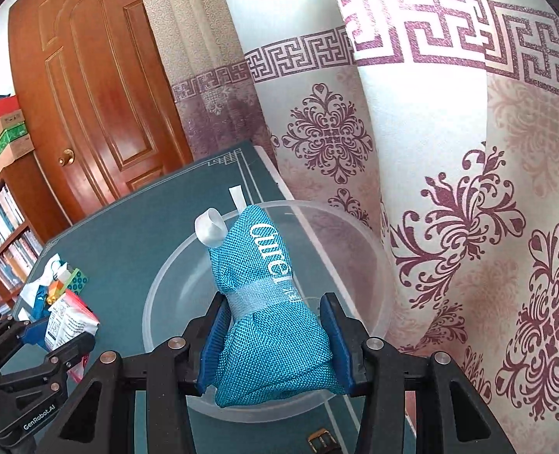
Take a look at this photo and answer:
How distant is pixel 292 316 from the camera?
9.1cm

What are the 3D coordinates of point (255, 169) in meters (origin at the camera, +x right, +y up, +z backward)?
(-0.046, 0.110, -0.444)

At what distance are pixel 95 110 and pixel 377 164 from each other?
1021 millimetres

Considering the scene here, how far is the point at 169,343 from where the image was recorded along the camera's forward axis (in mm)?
72

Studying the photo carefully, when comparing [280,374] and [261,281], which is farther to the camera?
[261,281]

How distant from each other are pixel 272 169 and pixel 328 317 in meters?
0.369

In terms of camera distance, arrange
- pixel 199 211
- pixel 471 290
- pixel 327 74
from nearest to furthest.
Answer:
pixel 471 290, pixel 327 74, pixel 199 211

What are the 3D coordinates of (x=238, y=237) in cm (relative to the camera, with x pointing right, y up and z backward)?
(-1.9, -0.5, -11.0)

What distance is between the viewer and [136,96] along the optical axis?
70.0 centimetres

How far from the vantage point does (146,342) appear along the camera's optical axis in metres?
0.164

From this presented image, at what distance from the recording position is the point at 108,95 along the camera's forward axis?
64.9 cm

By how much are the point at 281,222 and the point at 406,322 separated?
17.8 cm

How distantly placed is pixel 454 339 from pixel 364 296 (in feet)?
0.524

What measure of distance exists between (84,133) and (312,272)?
1.049 meters

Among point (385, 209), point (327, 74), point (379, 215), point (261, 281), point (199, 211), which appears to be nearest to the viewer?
point (261, 281)

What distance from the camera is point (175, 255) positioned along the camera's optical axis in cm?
24.8

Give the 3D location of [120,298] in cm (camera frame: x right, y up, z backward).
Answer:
(-21.7, -9.7, -26.3)

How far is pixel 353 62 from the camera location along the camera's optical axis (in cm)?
20.3

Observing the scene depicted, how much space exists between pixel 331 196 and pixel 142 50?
35.47 inches

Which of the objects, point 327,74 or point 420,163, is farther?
point 327,74

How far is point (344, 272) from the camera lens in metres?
0.221

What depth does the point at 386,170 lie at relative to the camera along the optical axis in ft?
0.347

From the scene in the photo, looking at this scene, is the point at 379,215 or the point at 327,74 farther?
the point at 379,215
